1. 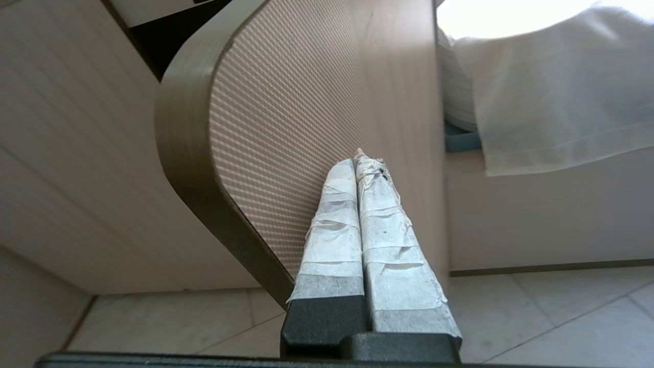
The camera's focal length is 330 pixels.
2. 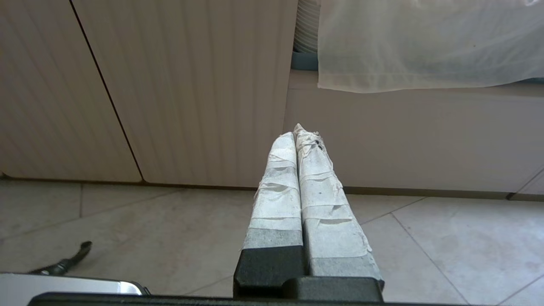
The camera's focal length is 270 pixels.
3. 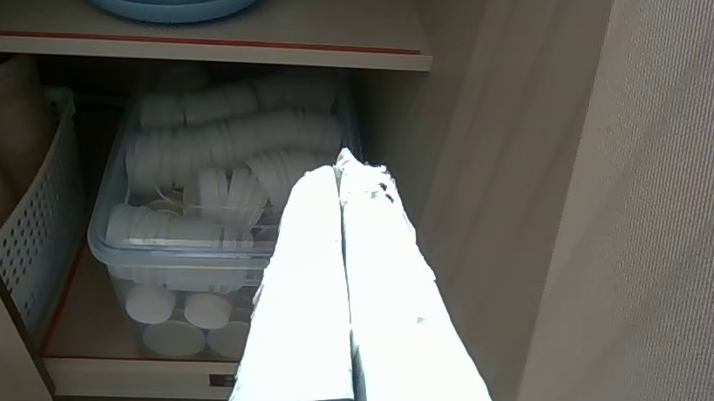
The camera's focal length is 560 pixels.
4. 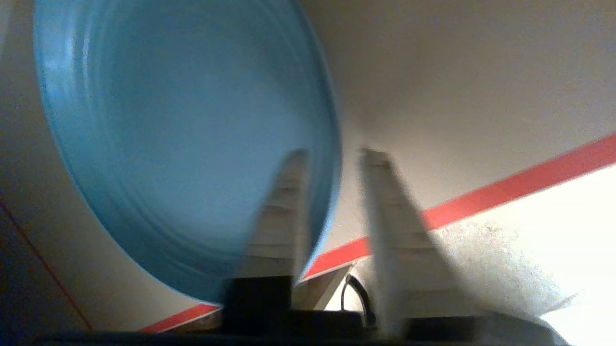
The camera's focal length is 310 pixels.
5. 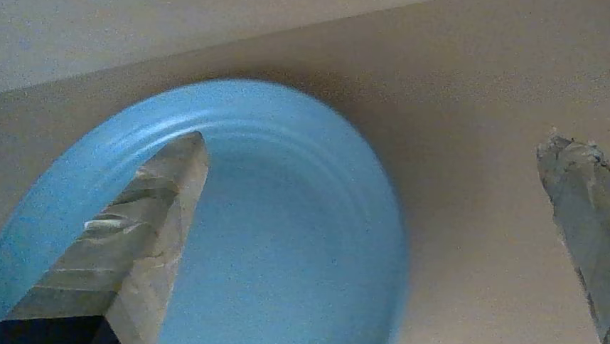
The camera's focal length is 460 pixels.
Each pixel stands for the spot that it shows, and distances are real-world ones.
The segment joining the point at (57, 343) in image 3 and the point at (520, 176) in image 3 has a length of 638 mm.
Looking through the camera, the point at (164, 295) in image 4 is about 257 mm away.
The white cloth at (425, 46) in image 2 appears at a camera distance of 626 mm.
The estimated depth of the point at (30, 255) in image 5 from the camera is 240 mm.
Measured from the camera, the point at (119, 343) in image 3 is 693 mm away.
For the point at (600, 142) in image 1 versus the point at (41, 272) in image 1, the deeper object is the point at (41, 272) in image 1.
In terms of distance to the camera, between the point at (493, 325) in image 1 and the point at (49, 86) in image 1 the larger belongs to the point at (493, 325) in image 1.
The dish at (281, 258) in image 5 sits 213 mm from the camera.
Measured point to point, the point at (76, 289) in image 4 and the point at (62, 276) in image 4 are 23 mm apart.
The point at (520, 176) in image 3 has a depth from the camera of 336 mm.
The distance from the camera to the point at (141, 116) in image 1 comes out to 546 mm.
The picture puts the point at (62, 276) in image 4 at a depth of 349 mm.
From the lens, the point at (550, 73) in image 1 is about 519 mm away.
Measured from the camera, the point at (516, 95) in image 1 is 548 mm away.
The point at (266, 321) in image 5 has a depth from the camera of 202 mm.
